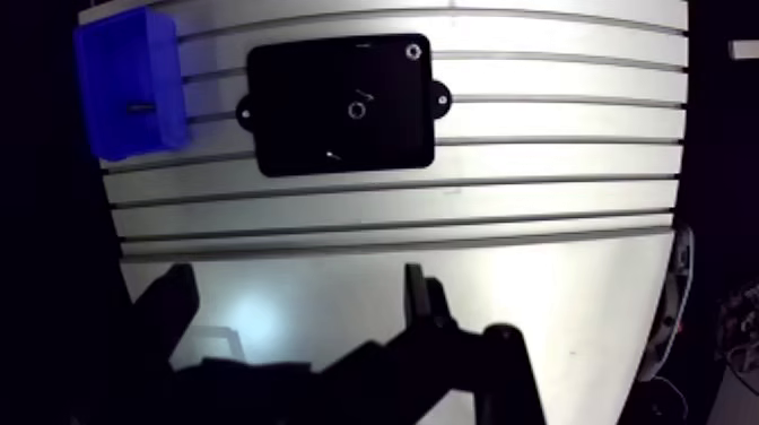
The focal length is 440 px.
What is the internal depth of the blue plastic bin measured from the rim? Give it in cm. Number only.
7

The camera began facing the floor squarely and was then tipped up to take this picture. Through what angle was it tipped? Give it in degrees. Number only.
18

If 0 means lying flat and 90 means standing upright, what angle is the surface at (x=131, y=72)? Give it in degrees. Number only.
5

